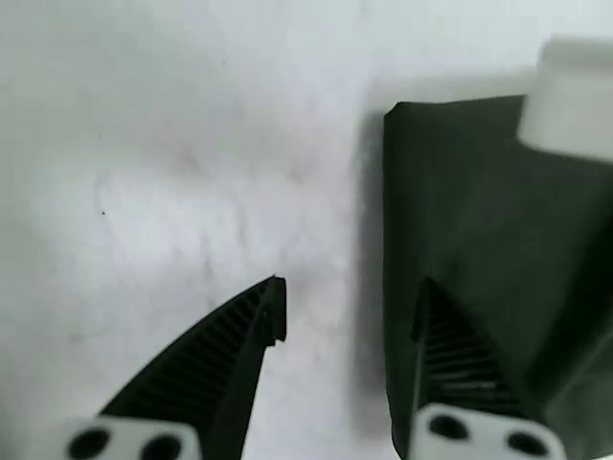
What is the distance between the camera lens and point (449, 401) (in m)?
0.082

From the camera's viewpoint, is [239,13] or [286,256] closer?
[239,13]

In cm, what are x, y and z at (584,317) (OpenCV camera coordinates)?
(10.9, 3.5, 17.1)

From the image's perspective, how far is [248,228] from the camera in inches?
6.57

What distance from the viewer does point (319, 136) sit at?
15.2cm

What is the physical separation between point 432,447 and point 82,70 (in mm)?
147

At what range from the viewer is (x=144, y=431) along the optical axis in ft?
0.239

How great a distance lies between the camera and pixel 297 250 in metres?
0.171

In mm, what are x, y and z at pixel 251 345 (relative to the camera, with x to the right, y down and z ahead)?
(-14, 28, 106)

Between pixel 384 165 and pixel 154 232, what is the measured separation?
0.091 m

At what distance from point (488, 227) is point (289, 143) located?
0.259ft

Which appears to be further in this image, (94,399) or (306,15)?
(94,399)

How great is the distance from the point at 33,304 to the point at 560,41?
8.69 inches

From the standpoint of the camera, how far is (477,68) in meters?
0.143

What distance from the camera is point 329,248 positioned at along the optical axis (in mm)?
171

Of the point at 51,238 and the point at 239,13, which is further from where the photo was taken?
the point at 51,238

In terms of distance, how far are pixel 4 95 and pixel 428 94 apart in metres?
0.143

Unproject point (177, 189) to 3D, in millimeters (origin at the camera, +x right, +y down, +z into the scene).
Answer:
(-48, -15, 160)

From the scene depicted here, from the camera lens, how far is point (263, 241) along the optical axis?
169mm

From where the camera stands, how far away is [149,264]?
6.83 inches
